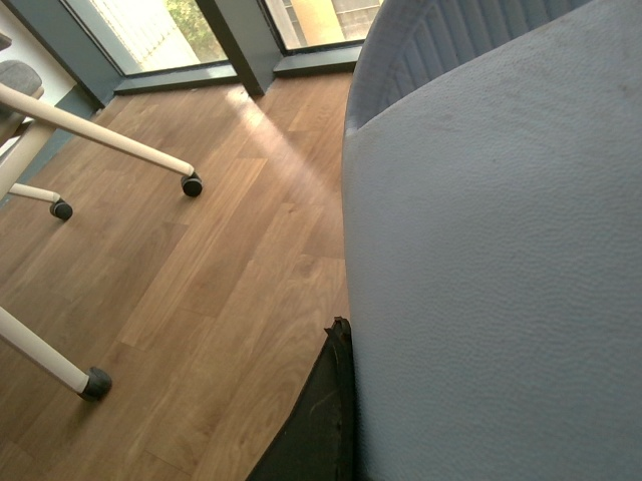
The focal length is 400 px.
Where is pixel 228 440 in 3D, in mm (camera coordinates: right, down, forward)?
(-151, 317, 649)

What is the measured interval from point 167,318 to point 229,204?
1.049 ft

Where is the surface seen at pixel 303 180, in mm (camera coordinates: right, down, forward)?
(-42, -157, 967)

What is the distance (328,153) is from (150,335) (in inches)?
23.04

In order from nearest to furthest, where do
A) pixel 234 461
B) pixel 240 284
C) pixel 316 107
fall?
pixel 234 461
pixel 240 284
pixel 316 107

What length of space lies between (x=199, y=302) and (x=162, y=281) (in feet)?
0.478

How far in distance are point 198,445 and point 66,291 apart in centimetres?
65.2

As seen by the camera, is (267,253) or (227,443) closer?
(227,443)

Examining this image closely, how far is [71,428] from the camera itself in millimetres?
794

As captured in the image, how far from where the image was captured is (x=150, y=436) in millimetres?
713

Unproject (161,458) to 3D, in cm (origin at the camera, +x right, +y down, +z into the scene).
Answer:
(-27.6, 36.7, 68.4)

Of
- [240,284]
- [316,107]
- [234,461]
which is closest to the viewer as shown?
[234,461]

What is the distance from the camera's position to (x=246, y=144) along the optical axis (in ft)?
3.776

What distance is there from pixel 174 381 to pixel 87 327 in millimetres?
336

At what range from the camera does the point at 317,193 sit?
3.018 feet

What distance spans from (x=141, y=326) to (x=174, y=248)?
212mm

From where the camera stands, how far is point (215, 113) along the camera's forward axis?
1324 mm

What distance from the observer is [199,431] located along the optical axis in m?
0.681

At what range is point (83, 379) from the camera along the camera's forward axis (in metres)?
0.792

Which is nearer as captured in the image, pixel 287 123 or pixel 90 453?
pixel 90 453

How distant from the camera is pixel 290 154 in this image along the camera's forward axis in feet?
3.434

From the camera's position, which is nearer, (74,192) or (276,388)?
(276,388)

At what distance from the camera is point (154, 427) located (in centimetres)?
72.1
